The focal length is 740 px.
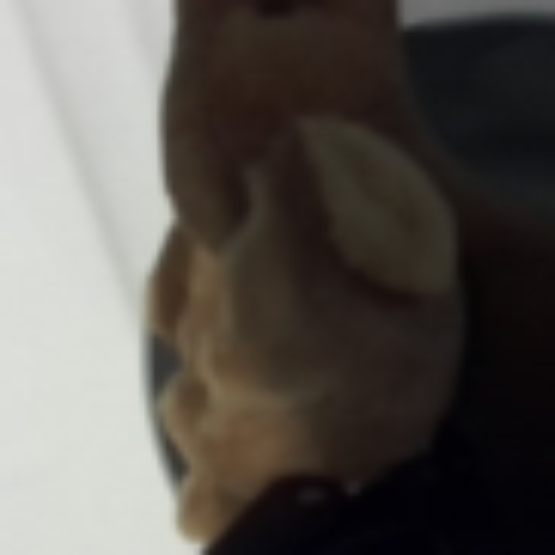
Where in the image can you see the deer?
(314,283)

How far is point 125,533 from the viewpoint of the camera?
28.3 cm

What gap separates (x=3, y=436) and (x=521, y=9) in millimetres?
229

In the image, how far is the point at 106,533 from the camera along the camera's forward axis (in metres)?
0.28

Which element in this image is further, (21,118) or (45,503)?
(45,503)

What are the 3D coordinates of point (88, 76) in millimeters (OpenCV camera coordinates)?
(-56, -62, 248)

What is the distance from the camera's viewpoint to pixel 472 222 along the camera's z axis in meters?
0.12

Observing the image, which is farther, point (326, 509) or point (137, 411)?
point (137, 411)

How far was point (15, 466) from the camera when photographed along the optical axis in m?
0.29

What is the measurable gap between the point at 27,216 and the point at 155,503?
108mm

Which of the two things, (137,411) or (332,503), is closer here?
(332,503)

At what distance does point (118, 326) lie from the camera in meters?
0.26

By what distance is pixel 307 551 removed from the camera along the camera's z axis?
0.316 feet

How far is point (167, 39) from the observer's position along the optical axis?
23.6cm

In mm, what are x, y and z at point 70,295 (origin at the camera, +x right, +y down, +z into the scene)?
(-67, 7, 268)

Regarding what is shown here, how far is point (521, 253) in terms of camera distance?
11.2 cm

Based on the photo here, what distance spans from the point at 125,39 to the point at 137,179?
0.137ft
